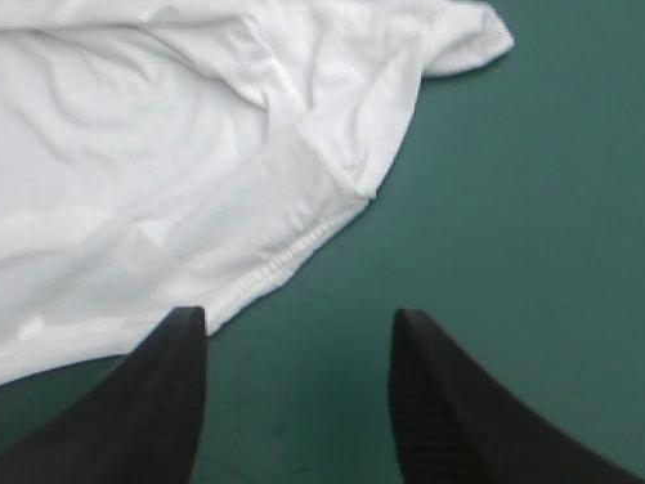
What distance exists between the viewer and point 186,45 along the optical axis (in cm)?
39.6

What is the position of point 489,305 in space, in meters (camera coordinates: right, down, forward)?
(0.091, 0.034, 0.356)

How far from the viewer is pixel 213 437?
0.345 metres

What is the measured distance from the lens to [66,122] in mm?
385

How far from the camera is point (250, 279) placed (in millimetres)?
358

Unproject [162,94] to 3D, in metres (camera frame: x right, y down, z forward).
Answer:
(-0.100, -0.092, 0.387)

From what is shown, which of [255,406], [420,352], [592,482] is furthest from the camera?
[255,406]

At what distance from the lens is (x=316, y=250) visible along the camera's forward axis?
1.197 ft

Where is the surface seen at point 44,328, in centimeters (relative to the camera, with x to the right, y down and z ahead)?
(-15.4, 4.8, 35.3)

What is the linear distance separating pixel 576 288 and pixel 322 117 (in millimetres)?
170

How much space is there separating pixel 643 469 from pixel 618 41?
24.0 centimetres

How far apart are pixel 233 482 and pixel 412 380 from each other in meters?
0.262

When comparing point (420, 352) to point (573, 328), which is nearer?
point (420, 352)

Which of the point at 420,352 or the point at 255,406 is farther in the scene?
the point at 255,406

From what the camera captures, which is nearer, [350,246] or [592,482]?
[592,482]

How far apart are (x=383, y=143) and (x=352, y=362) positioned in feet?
0.417

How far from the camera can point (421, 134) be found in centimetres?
38.0

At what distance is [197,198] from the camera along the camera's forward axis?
1.175 ft

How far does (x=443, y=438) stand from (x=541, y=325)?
281 millimetres

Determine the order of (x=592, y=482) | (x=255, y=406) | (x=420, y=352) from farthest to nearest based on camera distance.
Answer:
(x=255, y=406) > (x=420, y=352) > (x=592, y=482)

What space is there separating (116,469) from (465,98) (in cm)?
35.0

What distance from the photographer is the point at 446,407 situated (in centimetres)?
8.9

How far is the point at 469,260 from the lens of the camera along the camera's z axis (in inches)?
14.25
